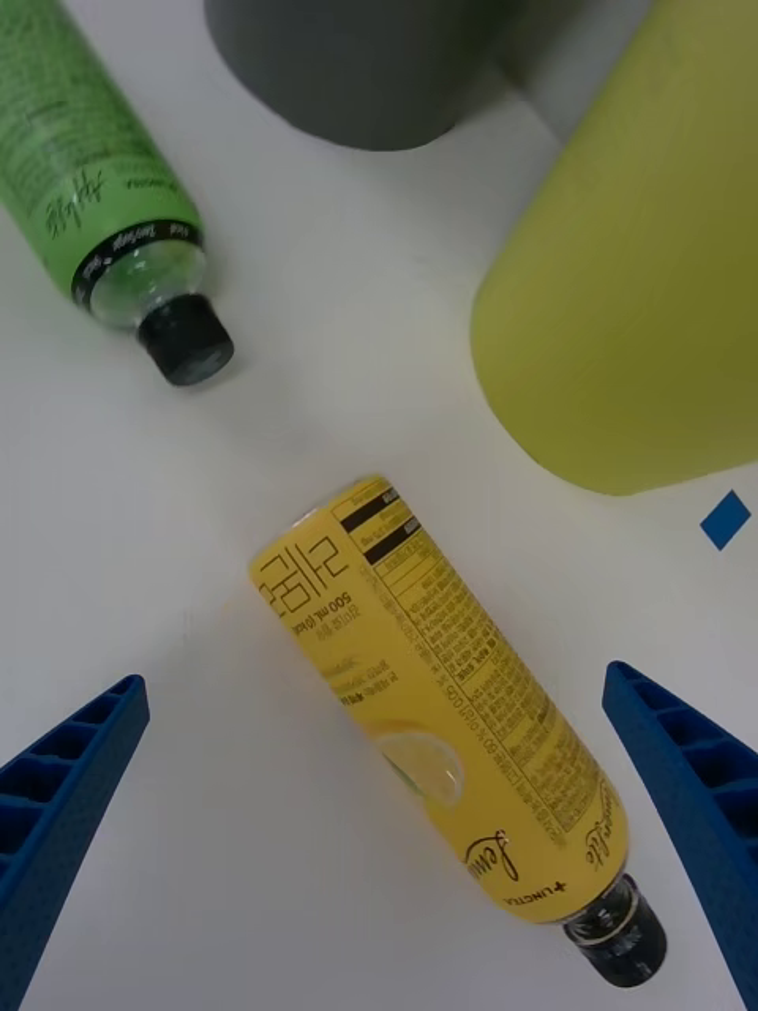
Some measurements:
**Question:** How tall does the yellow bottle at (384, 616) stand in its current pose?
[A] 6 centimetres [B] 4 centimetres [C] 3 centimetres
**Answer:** [A]

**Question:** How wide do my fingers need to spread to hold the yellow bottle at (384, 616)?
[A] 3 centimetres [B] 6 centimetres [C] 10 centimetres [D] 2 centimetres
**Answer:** [B]

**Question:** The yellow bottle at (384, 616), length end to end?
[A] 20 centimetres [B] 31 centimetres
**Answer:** [A]

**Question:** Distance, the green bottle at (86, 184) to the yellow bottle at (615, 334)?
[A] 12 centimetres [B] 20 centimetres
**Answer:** [B]

